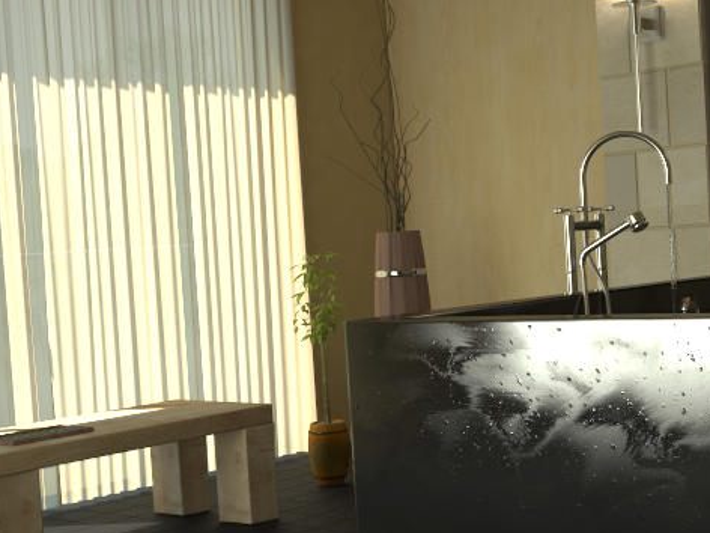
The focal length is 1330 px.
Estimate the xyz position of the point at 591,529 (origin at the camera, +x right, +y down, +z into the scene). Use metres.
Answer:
(0.49, 0.54, 2.73)

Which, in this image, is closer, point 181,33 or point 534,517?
point 534,517

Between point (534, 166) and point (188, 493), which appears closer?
point (188, 493)

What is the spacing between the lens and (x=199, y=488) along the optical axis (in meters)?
4.81

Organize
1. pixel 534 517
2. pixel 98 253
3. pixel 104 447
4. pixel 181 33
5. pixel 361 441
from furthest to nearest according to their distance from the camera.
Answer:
pixel 181 33
pixel 98 253
pixel 104 447
pixel 361 441
pixel 534 517

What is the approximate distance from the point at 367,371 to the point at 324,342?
2082 mm

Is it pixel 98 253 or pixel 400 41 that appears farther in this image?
pixel 400 41

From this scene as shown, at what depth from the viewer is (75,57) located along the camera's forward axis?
16.9ft

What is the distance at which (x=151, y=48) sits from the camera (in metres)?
5.43

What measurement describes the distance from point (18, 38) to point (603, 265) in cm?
240

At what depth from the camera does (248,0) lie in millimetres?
5877

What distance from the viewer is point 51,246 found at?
506cm

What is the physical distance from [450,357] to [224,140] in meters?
2.97

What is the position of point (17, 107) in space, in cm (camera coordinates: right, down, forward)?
(-125, -59, 498)

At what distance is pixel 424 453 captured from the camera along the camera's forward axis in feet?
9.92

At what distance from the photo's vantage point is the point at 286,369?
5931mm

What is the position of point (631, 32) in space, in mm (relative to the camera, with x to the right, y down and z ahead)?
(1069, -904, 5169)

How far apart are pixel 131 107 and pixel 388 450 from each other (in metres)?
2.69

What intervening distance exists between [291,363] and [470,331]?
3.09 meters

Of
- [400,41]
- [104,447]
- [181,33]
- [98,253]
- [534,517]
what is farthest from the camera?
[400,41]

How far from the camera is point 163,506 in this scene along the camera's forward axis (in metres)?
4.82

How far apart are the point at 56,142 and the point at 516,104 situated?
213 centimetres

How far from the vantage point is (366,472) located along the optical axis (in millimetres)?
3150
